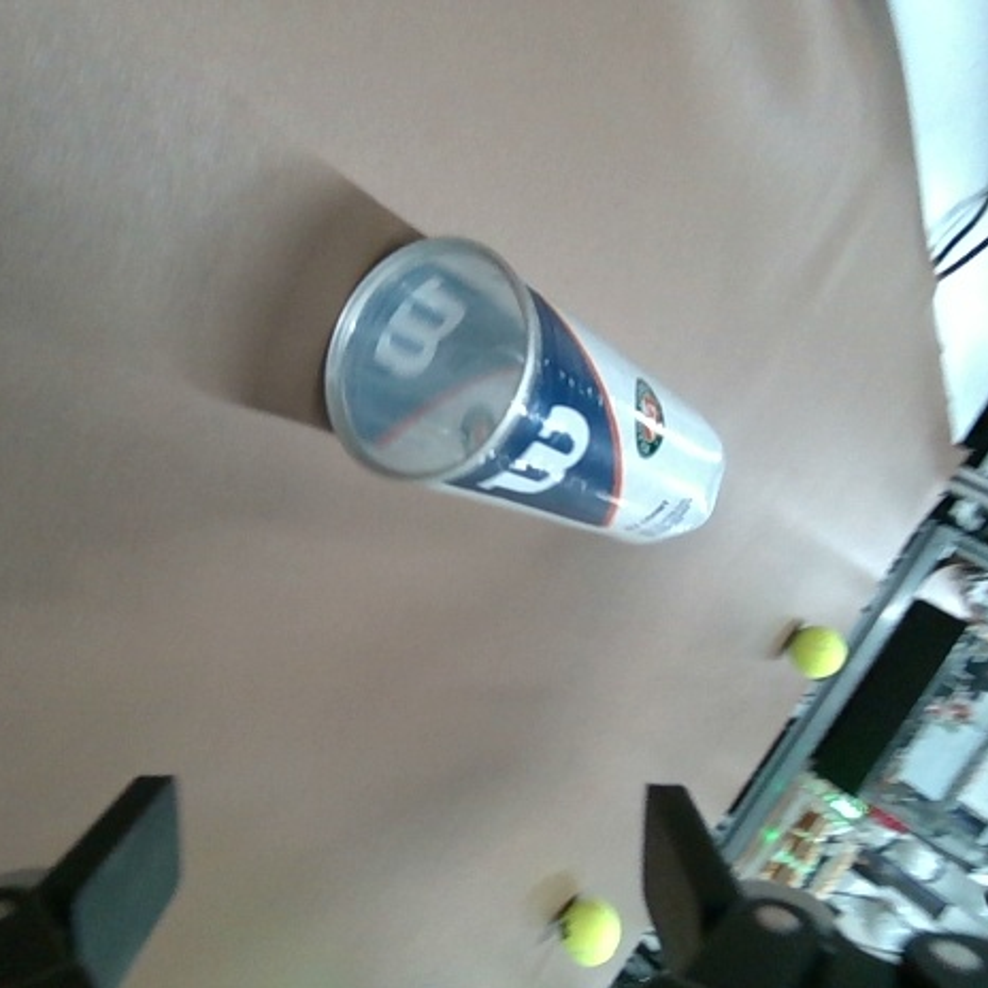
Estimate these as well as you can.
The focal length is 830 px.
- Along the approach direction, how far is the can near (x=465, y=388) past the fingertips? Measure in millimeters. No need to be exact.
- ~106 millimeters
- I'm trying to aim at the can near (x=465, y=388) — tell me the sideways and up/down shift. Measure in millimeters. No need to be exact.
- 10 millimeters to the right, 95 millimeters up
